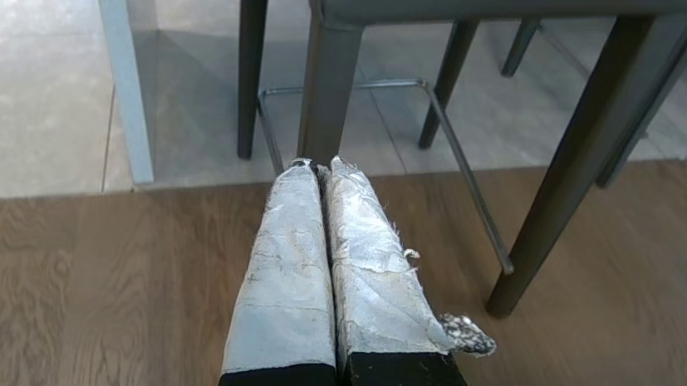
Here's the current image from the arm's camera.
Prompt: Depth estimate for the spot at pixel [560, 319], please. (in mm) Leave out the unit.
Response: 957

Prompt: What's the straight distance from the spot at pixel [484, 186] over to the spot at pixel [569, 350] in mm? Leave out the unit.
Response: 376

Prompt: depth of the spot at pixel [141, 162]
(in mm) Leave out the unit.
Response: 985

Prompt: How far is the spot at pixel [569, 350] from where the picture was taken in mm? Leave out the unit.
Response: 916

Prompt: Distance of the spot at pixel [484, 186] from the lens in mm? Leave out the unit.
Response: 1169

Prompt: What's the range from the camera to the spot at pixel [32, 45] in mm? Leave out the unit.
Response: 1308

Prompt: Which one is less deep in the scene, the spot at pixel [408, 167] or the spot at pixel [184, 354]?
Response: spot at pixel [184, 354]

